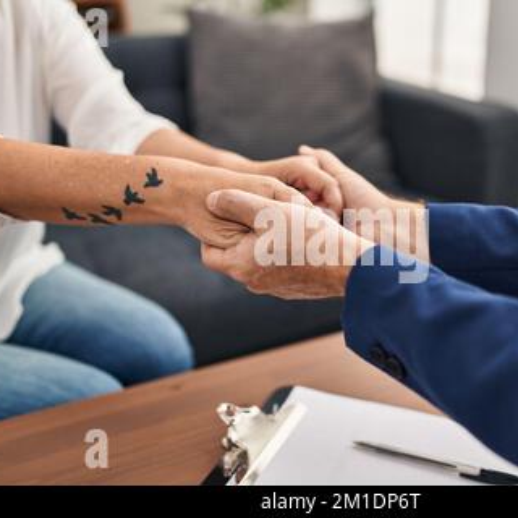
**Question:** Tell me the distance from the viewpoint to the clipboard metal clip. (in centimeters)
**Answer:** about 89.7 centimetres

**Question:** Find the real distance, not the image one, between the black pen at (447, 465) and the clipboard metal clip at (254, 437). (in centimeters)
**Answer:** about 14.9 centimetres

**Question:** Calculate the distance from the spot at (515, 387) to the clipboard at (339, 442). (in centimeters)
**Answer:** about 23.1 centimetres

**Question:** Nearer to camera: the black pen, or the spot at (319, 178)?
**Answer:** the black pen

